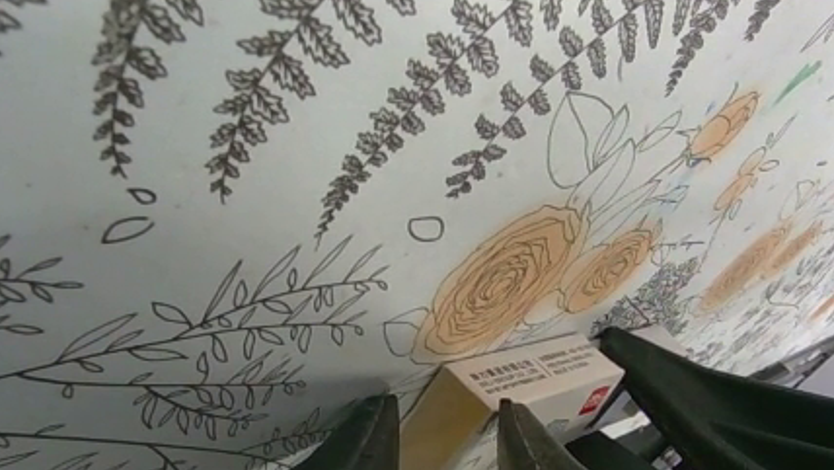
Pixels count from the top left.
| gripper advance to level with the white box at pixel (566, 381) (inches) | 0.7 |
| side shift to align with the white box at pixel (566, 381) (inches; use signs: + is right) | 1.0 |
